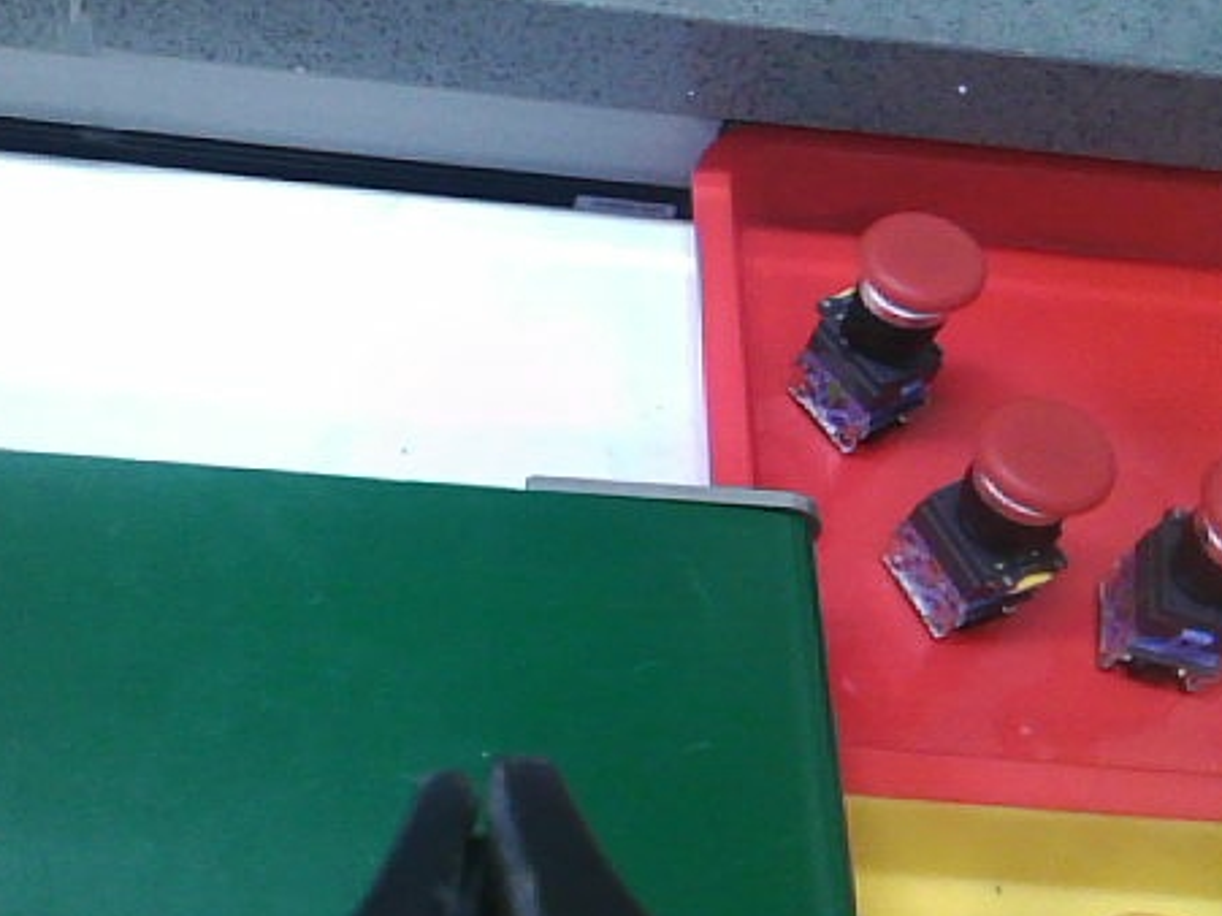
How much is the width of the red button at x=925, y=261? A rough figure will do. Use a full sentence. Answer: The true width of the red button at x=925, y=261 is 4 cm.
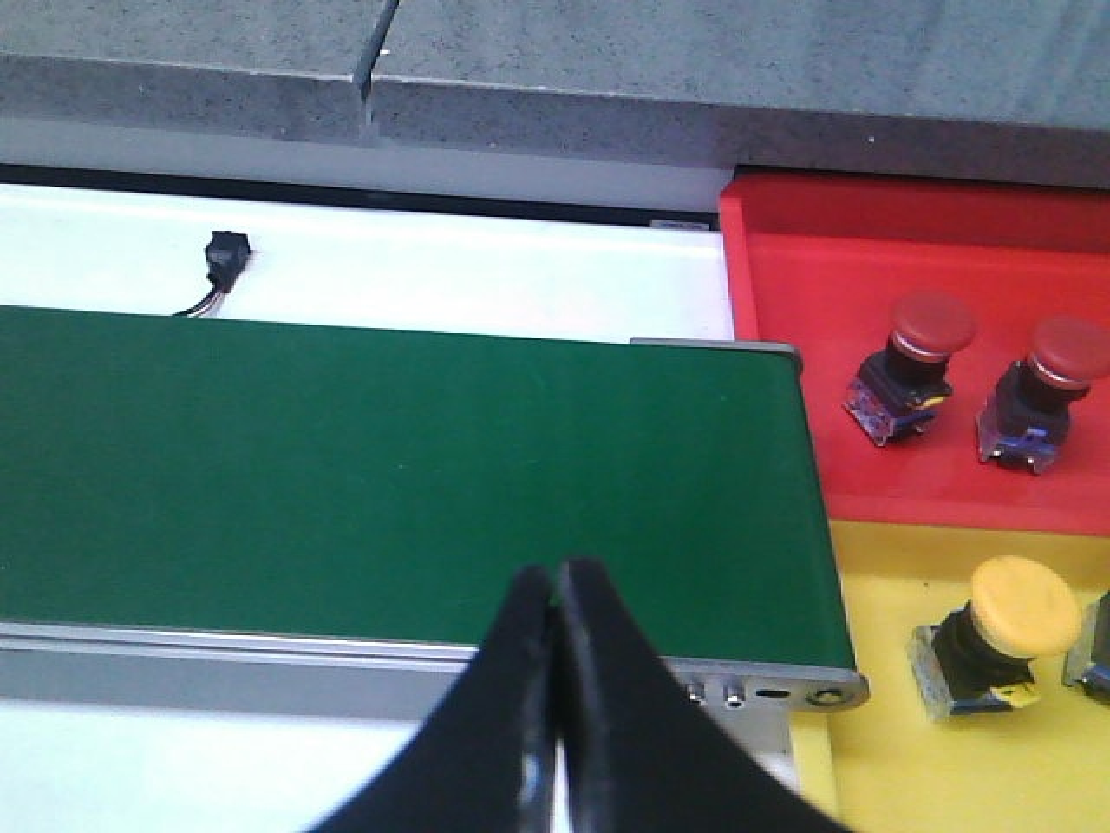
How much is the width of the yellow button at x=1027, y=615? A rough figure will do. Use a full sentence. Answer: The true width of the yellow button at x=1027, y=615 is 4 cm.
